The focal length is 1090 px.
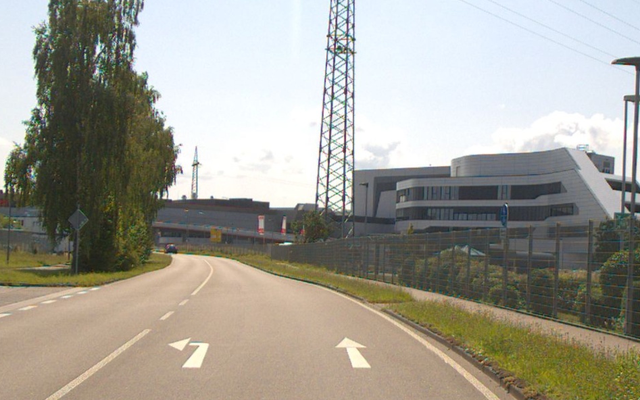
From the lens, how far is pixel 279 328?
69.3 feet

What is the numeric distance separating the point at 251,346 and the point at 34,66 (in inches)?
1706

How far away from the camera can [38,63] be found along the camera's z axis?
57536 millimetres

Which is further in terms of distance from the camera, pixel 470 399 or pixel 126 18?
pixel 126 18

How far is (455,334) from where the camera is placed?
712 inches

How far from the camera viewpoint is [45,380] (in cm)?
1261

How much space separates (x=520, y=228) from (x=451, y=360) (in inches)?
551

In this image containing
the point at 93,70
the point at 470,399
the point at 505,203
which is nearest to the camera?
the point at 470,399

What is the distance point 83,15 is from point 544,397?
4961cm

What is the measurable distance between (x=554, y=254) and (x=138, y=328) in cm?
978

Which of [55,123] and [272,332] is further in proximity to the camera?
[55,123]

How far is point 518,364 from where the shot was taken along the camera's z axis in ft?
43.0

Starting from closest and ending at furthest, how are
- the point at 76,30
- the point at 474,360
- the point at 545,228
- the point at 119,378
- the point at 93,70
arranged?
the point at 119,378, the point at 474,360, the point at 545,228, the point at 76,30, the point at 93,70

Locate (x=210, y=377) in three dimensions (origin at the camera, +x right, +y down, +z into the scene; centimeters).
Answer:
(-131, 203, 1306)

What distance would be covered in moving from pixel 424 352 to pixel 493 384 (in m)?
3.88

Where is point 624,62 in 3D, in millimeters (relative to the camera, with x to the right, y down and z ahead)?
(5683, -2451, 20379)

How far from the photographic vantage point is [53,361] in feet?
49.0

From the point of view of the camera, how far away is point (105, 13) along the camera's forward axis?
190ft

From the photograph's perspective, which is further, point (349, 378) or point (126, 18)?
point (126, 18)

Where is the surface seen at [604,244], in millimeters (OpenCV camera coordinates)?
(5584, 838, 21245)

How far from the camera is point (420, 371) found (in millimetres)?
13598

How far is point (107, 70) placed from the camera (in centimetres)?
5821

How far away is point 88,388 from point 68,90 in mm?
46974
